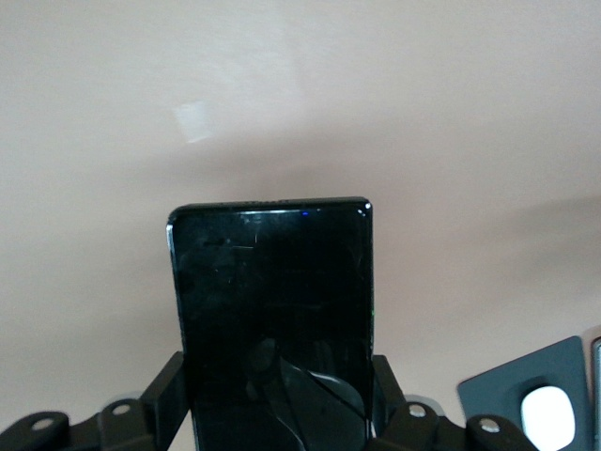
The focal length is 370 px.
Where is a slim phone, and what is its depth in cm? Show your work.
Location: (274, 276)
Opposite edges: (180, 324), (372, 324)
Size in pixels = 372 - 180 = 192 px
Actual size ≈ 7.2 cm
Distance = focal length * actual size / size in pixels = 370 * 7.2 / 192 = 13.9 cm
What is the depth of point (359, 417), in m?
0.140
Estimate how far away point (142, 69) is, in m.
0.286
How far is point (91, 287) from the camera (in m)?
0.340
